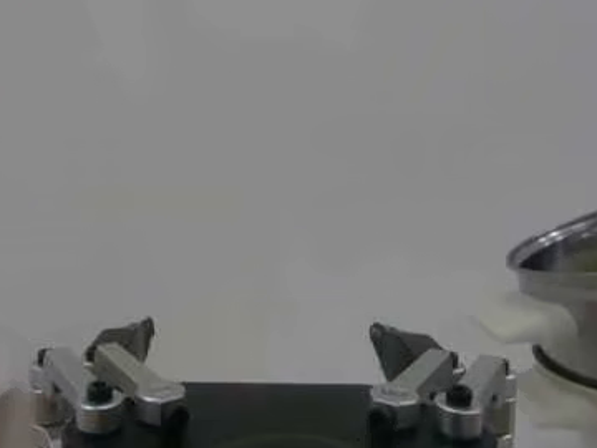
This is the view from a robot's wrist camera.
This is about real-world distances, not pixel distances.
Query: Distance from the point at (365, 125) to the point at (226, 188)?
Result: 20.4 centimetres.
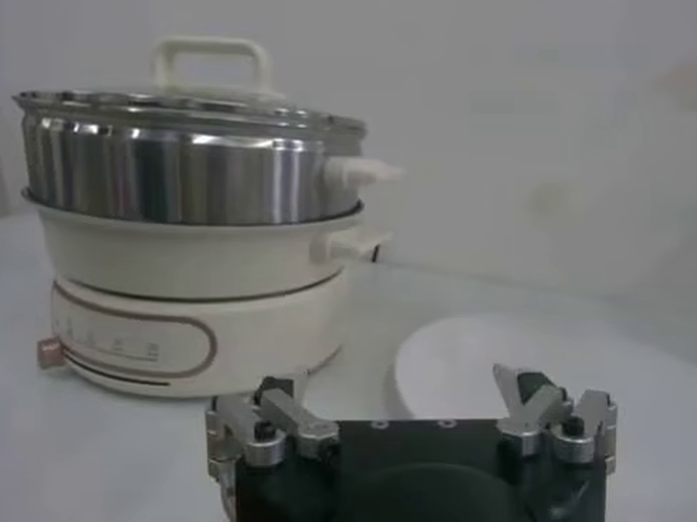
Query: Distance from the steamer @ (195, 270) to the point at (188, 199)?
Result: 5.2 centimetres.
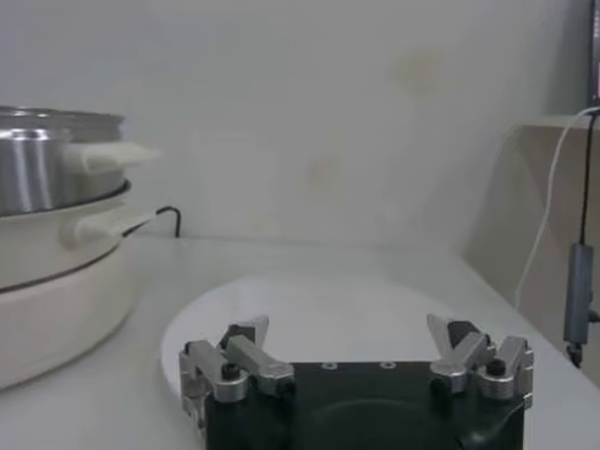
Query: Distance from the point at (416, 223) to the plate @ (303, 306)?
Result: 34.0 centimetres.
